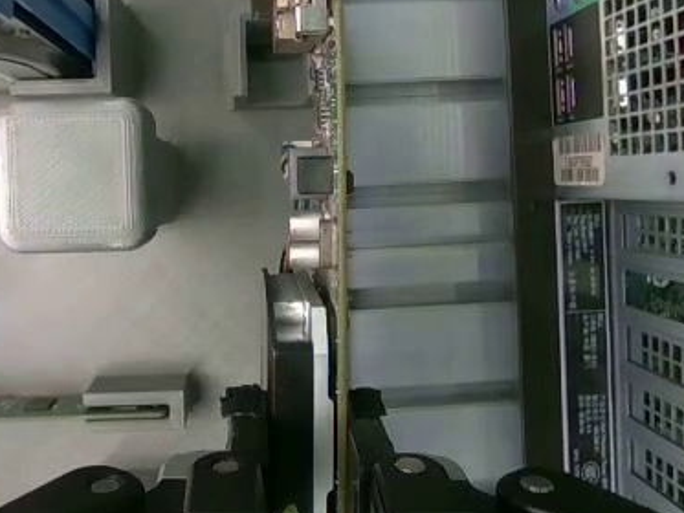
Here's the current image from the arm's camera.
Operator: Identify the one closer to the camera: point x=307, y=125 or the gpu @ x=314, y=297.
(a) point x=307, y=125
(b) the gpu @ x=314, y=297
Robot: b
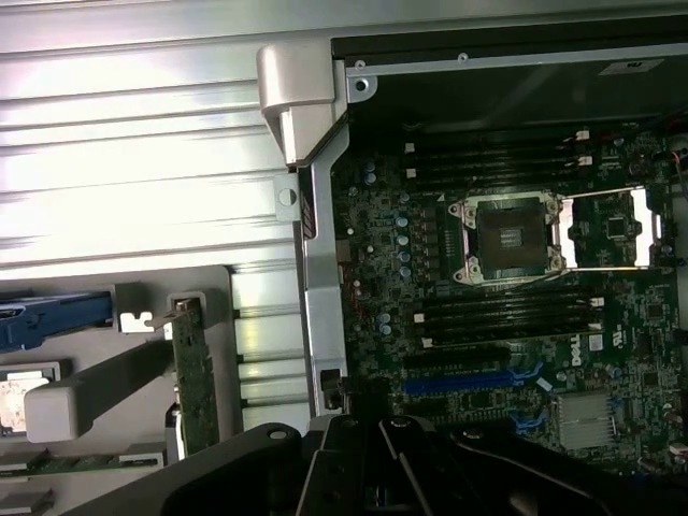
Operator: Identify the one closer to the camera: point x=530, y=466 or the gpu @ x=195, y=388.
(a) the gpu @ x=195, y=388
(b) point x=530, y=466
Robot: b
